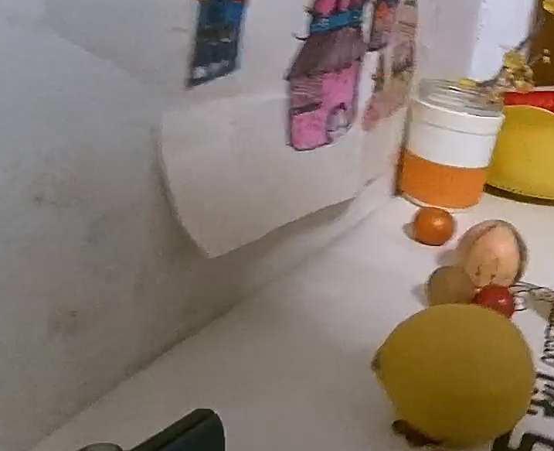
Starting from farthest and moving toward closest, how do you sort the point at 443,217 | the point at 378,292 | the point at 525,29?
the point at 525,29 > the point at 443,217 > the point at 378,292

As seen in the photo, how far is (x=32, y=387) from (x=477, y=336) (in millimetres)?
171

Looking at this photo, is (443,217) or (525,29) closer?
(443,217)

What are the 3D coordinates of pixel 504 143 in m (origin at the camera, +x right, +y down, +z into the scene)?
(0.218, -0.083, 0.524)

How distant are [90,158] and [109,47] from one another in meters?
0.041

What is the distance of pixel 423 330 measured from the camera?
21.1cm

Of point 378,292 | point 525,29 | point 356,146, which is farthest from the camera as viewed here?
point 525,29

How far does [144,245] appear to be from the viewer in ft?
0.795

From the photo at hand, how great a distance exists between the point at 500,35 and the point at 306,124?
490mm

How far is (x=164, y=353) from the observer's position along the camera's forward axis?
26.0 centimetres

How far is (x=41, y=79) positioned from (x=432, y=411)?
0.598 ft

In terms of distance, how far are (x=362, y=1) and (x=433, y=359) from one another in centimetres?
22.7

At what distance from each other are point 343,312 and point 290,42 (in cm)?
14.9

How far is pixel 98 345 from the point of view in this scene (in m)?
0.228

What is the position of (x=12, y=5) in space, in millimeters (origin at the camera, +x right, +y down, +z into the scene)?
(-85, -68, 155)

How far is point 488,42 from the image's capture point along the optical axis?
0.697 meters

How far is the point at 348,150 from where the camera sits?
0.371 metres

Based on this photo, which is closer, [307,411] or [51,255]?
[51,255]

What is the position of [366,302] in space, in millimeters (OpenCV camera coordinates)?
(51, 44, 325)

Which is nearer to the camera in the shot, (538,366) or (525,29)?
(538,366)

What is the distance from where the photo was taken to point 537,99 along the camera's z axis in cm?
53.6

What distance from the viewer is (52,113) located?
0.184 metres

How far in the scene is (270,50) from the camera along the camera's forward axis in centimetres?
28.2
